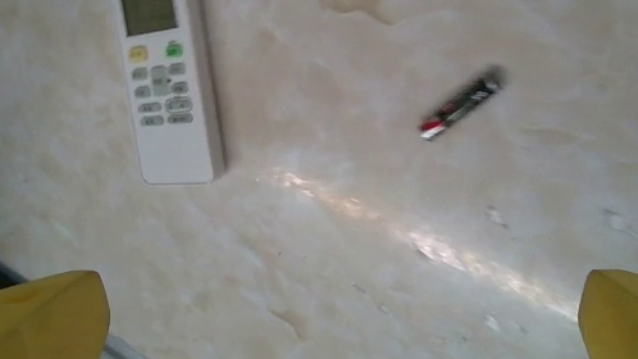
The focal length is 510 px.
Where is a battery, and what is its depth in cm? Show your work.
Location: (460, 104)
Edges: (420, 134), (501, 74)
Span in the image = sqrt((501 - 420)^2 + (134 - 74)^2) = 101 px
True span: about 4.6 cm
Distance = focal length * true span / span in the image = 510 * 4.6 / 101 = 23.2 cm
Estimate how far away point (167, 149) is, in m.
0.292
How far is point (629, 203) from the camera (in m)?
0.217
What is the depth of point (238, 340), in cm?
31.0
